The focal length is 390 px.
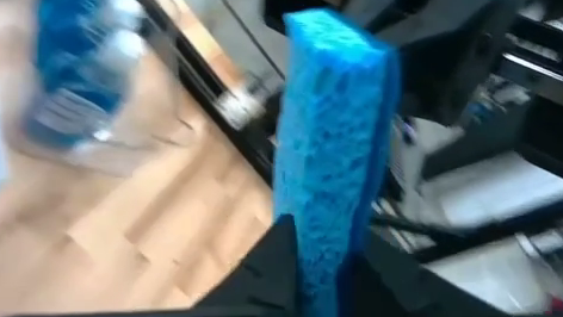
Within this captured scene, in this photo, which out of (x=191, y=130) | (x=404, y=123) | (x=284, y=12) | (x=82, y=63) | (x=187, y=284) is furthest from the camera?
(x=404, y=123)

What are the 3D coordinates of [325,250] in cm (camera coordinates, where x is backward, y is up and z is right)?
(-8.3, -2.0, 0.9)

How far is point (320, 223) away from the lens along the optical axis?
81 mm

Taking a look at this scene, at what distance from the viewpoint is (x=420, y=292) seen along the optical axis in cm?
6.4

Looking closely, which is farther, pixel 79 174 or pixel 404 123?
pixel 404 123

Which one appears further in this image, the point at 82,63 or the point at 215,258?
the point at 215,258

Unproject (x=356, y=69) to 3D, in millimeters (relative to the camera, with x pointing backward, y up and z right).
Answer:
(-71, 16, 14)

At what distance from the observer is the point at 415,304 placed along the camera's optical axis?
2.37 inches

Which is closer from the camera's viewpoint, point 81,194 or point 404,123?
point 81,194

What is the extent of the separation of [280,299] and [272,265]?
0.042ft

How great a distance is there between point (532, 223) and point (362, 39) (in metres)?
0.65

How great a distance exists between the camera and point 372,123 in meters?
0.07

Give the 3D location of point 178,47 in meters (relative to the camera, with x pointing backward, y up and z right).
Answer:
(-0.679, 0.194, -0.179)

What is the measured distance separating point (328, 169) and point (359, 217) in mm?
13

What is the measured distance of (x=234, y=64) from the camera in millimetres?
803

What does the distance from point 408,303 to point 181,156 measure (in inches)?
21.30

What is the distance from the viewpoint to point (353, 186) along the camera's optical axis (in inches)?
3.07

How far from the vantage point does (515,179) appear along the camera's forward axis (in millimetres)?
3944

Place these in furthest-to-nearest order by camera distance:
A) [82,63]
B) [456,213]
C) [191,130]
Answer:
[456,213], [191,130], [82,63]

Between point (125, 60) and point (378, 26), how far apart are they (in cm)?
28.3

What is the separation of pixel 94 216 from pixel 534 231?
0.63 meters

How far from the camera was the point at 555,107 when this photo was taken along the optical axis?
0.519ft

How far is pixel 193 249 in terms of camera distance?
0.51 m
